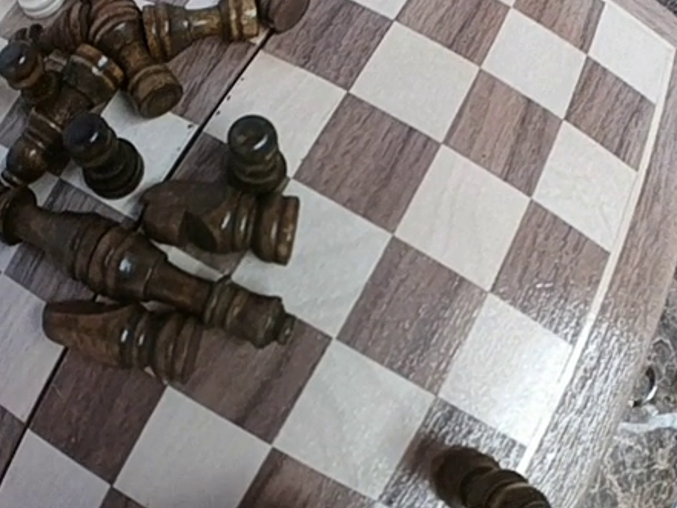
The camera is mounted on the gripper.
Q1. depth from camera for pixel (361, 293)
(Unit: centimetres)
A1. 13.2 centimetres

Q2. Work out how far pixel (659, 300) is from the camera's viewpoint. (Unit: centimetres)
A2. 14.1 centimetres

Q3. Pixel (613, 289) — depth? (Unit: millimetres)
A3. 140 millimetres

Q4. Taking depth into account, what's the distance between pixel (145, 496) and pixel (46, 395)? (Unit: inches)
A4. 1.4 inches

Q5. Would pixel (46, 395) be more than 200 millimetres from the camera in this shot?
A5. No

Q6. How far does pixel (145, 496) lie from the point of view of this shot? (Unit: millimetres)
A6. 115 millimetres

